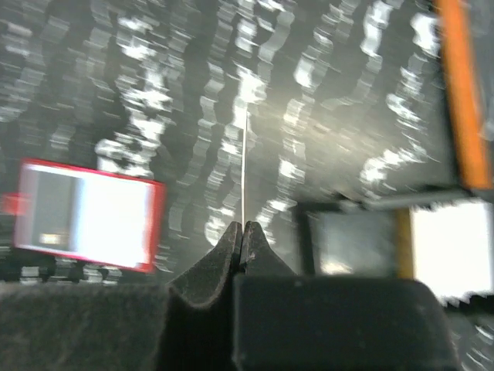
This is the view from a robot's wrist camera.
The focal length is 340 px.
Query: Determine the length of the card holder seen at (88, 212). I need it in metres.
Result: 0.185m
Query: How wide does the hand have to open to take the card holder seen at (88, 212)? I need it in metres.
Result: 0.103m
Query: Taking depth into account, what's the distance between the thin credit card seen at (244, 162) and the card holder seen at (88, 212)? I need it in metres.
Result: 0.181m
